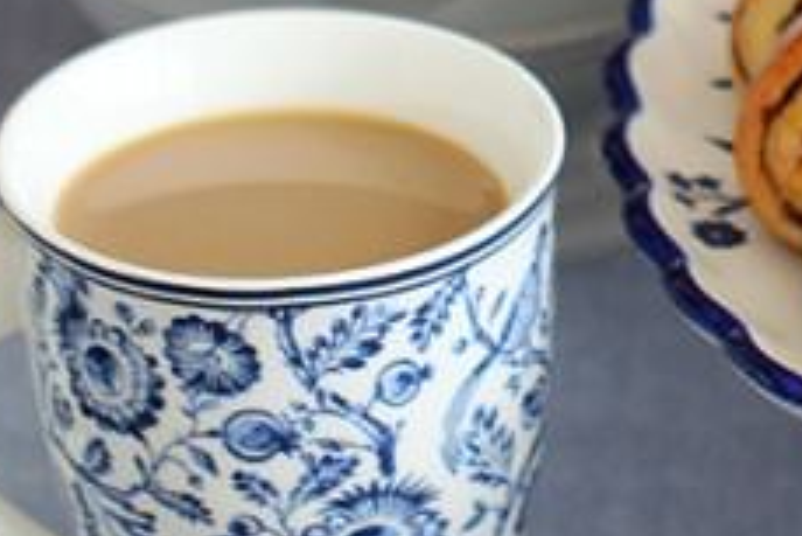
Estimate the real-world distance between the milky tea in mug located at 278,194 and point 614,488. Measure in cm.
Just about 12.1 cm.
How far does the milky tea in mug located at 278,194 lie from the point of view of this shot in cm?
97.1 cm.
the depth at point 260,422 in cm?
I'd say 93.7 cm.
